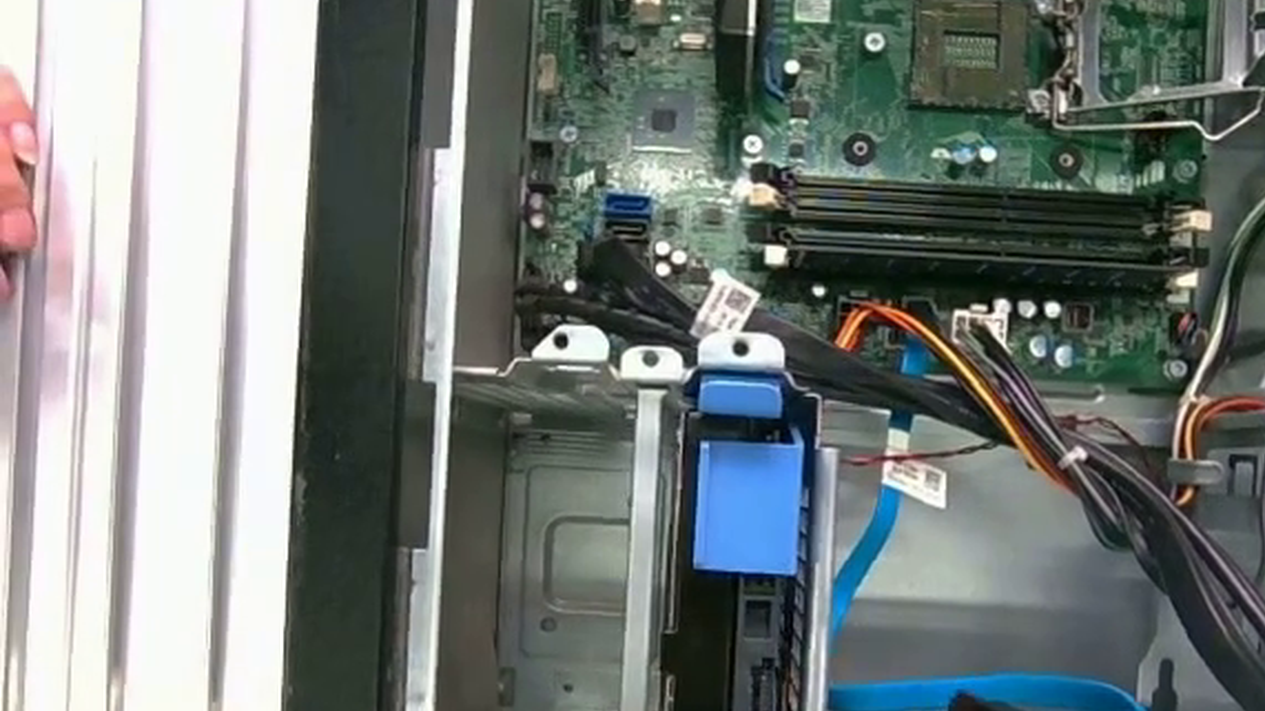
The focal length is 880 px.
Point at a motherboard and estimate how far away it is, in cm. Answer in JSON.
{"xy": [800, 109], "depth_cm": 31.6}
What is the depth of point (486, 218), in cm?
26.6
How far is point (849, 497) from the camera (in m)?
0.333
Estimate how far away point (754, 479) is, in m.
0.177
